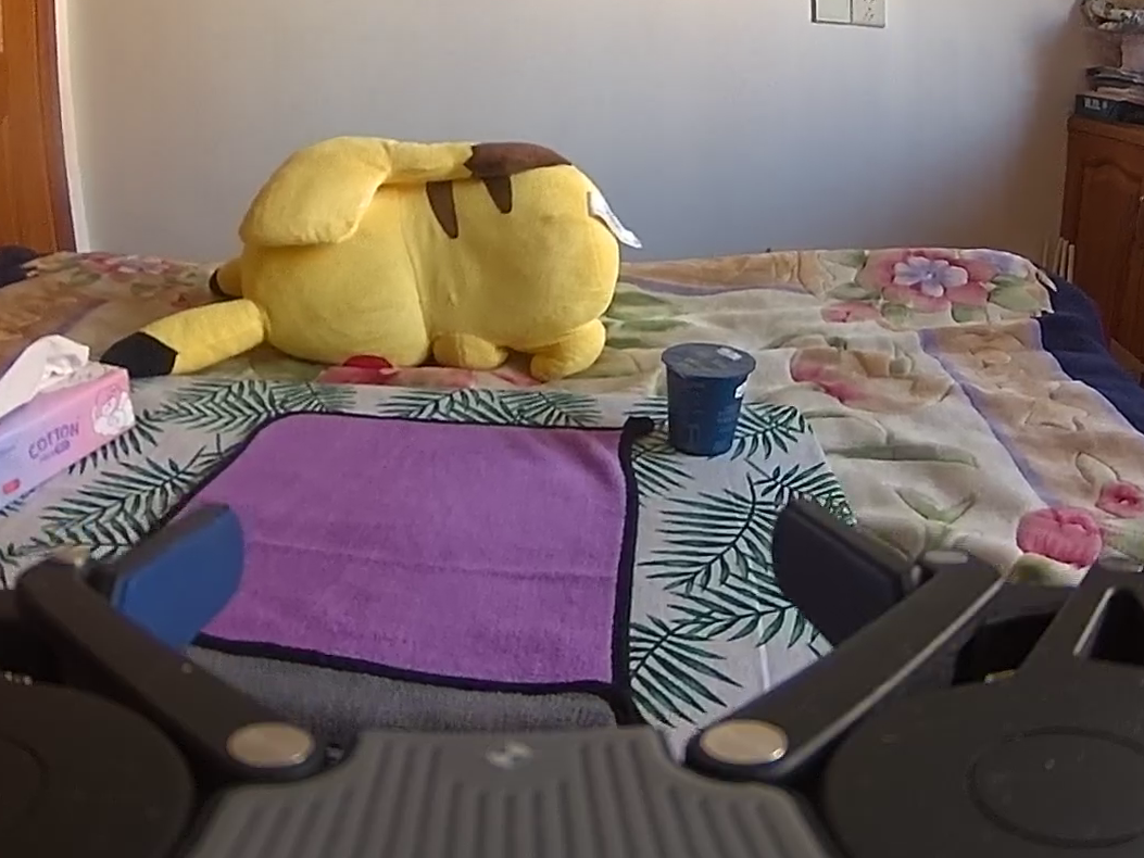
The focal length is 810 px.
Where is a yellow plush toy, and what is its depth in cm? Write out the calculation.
Position in the image: (401, 252)
Endpoints: (369, 354), (372, 139)
Apparent size = √((372 - 369)² + (354 - 139)²) = 215 px
Physical size ≈ 21.3 cm
Depth = focal length · physical size / apparent size = 810 · 21.3 / 215 = 80.2 cm
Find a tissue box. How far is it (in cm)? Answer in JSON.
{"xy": [63, 424], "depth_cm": 52.1}
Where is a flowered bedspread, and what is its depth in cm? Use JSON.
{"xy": [915, 365], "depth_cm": 73.9}
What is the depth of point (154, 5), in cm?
174.9
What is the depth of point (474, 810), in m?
0.05
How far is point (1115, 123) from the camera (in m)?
1.34
